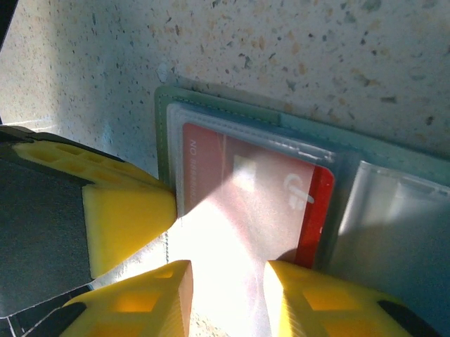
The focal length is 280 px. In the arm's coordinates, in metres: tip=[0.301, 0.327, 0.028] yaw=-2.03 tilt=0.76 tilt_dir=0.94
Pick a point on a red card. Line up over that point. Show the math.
Red card: at (246, 203)
Going straight down, the gripper lands at: (249, 259)
Offset right in the image ≈ 0.000 m
Offset up in the image ≈ 0.023 m
Image right, in the arm's axes = (cos(yaw), sin(yaw)) = (cos(-2.03), sin(-2.03)) = (-0.443, -0.896)
Image up, in the arm's axes = (-sin(yaw), cos(yaw)) = (0.896, -0.443)
Move = offset right × image right + offset up × image up = 0.000 × (-0.443, -0.896) + 0.023 × (0.896, -0.443) = (0.021, -0.010) m
Target = tip + move = (0.301, 0.327) + (0.021, -0.010) = (0.322, 0.317) m
Length of the move = √(0.021² + (-0.010)²) = 0.023 m
Lined up before the move (within 0.02 m)? 0.023 ≥ 0.02, so no
